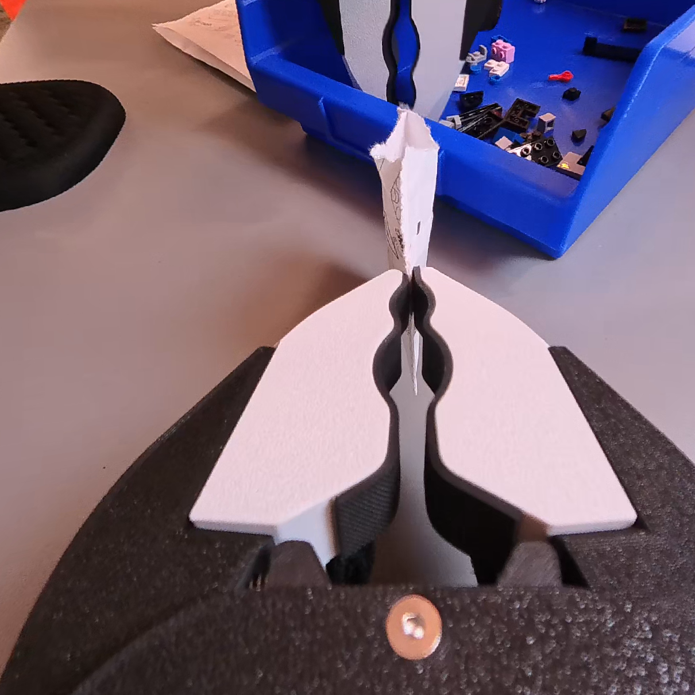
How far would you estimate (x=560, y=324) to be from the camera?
7.32 inches

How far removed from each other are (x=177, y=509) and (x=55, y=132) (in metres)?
0.320

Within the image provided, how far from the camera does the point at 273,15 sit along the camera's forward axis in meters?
0.246

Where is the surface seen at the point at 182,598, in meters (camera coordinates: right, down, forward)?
(-0.018, 0.029, 0.063)

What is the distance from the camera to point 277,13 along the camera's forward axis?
0.246 metres

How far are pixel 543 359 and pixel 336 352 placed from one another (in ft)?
0.137

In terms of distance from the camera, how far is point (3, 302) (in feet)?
0.836

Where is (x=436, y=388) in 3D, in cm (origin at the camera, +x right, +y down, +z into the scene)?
(2.1, 0.8, 10.3)

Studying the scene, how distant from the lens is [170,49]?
39.6 centimetres

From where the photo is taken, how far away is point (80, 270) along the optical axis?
0.258 m

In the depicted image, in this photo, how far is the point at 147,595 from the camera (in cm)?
6.4

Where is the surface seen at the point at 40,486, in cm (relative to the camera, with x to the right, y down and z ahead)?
(-10.8, 4.8, 19.5)

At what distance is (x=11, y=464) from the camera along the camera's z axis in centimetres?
20.2

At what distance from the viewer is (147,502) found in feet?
0.242

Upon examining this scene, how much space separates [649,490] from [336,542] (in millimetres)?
47
